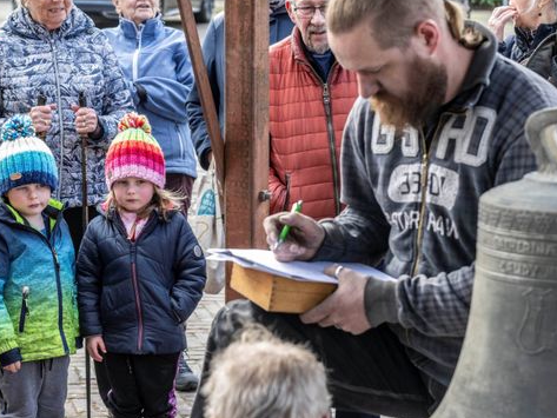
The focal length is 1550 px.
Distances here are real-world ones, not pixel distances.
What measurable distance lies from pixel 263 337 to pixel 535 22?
3.57m

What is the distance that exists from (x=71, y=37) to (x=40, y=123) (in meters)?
0.47

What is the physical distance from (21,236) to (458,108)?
9.67ft

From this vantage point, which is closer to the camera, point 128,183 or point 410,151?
point 410,151

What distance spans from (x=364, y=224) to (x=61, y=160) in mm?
3195

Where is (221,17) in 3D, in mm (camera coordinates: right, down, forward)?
(-250, -847, 6839)

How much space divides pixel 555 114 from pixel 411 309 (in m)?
0.82

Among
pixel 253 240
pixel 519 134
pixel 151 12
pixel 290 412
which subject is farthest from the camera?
pixel 151 12

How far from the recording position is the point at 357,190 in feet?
13.0

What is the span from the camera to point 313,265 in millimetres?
3668

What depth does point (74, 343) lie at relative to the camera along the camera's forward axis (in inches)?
244

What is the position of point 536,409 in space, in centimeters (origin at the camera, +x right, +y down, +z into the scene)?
(44, 34, 267)

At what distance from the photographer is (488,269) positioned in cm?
275

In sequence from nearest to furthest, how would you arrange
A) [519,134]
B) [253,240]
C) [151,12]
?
[519,134] → [253,240] → [151,12]

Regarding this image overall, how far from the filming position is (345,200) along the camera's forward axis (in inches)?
158

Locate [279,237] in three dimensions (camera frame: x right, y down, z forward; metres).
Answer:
(0.00, 0.07, 3.77)

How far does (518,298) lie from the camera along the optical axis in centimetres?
269

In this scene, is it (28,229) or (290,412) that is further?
(28,229)

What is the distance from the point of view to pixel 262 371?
9.48ft

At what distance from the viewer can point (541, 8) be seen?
657 cm

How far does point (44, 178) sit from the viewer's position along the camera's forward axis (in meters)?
6.08

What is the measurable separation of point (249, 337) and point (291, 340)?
26 centimetres

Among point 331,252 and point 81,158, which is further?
point 81,158
